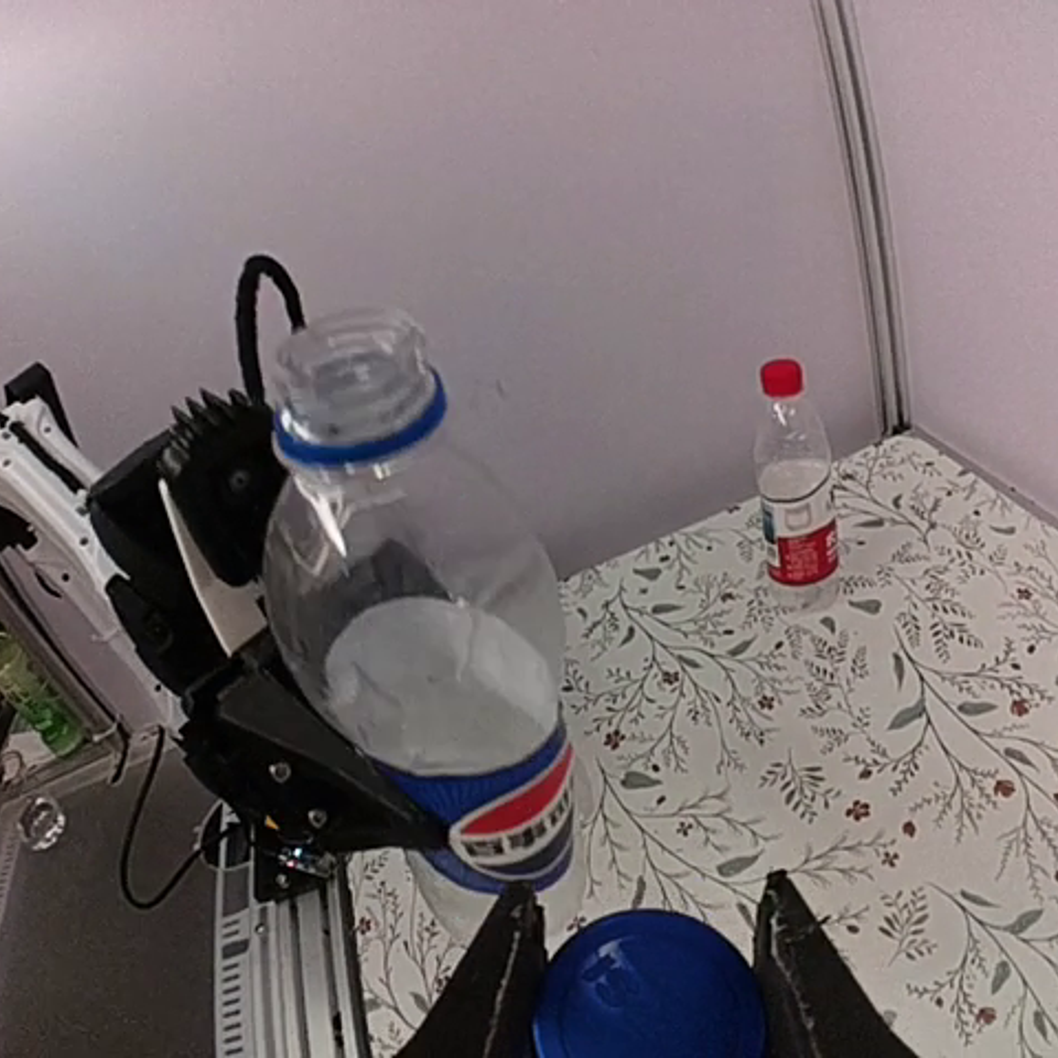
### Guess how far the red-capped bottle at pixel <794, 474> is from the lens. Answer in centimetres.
58.7 cm, roughly.

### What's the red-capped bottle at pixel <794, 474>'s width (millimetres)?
It measures about 62 mm.

